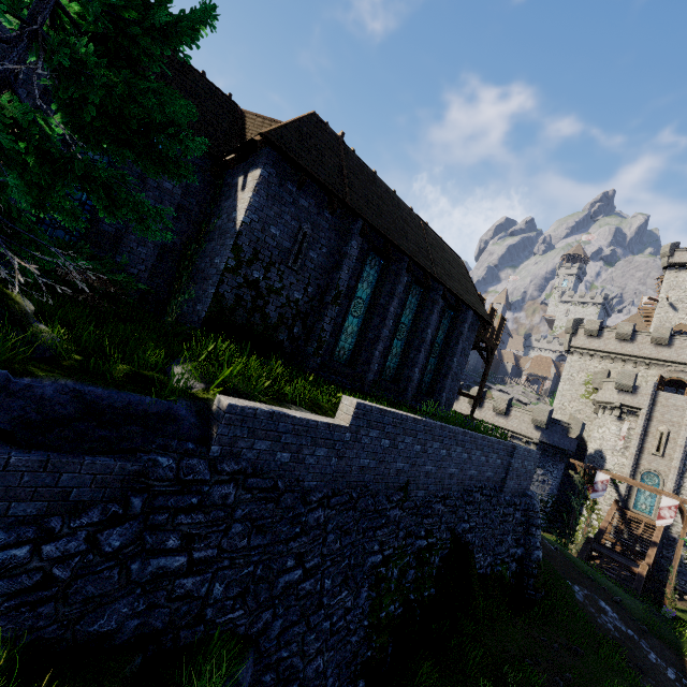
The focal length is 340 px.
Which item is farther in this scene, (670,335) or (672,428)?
(670,335)

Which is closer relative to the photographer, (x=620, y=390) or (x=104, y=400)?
(x=104, y=400)

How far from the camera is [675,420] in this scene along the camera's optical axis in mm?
31125

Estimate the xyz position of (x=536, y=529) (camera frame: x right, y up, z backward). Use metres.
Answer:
(8.91, -8.62, -15.89)

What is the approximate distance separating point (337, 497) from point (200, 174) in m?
11.3

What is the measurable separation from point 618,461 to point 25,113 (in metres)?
44.2

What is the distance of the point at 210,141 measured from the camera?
11.7 m

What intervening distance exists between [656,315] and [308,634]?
5789cm

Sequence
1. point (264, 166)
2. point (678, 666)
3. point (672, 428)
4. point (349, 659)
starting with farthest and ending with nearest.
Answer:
1. point (672, 428)
2. point (678, 666)
3. point (264, 166)
4. point (349, 659)

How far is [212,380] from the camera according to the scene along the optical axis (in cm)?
704

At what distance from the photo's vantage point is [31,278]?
6039 mm

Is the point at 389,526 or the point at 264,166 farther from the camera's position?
the point at 264,166

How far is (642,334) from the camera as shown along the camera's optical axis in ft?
121

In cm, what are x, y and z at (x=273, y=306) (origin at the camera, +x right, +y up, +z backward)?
(-229, 121, -1118)

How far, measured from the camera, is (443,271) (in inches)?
674

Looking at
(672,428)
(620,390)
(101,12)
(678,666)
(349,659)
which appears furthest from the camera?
(620,390)

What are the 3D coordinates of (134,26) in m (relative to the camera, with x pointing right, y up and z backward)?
(-2.83, 4.30, -4.66)

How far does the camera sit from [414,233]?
15938 mm

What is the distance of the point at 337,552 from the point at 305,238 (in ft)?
29.8

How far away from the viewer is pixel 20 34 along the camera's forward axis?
425 centimetres

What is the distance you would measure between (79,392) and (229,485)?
2707 millimetres

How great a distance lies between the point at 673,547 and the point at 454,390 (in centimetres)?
2765

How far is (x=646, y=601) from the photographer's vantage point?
71.2 feet
